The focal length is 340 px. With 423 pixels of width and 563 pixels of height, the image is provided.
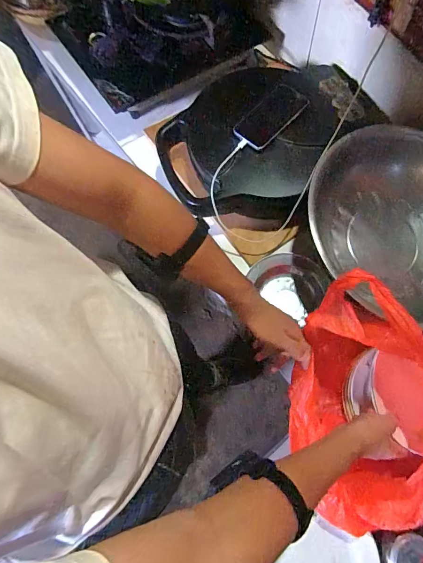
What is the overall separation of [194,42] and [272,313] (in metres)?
0.676

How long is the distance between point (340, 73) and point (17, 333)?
0.800 metres

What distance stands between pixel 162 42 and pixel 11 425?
32.91 inches

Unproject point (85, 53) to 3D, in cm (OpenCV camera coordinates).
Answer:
(-25.6, -50.1, 80.7)

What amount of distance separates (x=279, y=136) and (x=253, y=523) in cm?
63.5

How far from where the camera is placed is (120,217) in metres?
0.419

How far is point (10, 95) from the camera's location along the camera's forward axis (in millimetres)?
301

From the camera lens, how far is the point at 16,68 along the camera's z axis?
1.046ft

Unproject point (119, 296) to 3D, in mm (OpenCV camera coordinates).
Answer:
(-94, 16, 406)

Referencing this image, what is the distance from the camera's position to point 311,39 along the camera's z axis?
0.770m

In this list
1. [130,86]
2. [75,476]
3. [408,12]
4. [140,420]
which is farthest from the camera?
[130,86]

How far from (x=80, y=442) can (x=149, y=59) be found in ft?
2.658

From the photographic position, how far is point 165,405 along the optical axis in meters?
0.449

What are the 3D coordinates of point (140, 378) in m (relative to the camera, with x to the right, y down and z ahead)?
(-0.072, 0.111, 0.411)

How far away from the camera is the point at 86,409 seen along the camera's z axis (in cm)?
32.8

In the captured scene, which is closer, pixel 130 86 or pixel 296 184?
pixel 296 184

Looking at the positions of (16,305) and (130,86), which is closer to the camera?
(16,305)

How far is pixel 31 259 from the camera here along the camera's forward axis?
311 millimetres

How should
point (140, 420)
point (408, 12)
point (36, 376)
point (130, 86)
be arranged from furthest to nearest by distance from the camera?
point (130, 86) → point (408, 12) → point (140, 420) → point (36, 376)

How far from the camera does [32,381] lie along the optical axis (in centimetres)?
28.9

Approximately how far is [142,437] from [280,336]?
0.771 feet

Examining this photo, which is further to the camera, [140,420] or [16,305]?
[140,420]

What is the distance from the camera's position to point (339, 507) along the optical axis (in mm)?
468
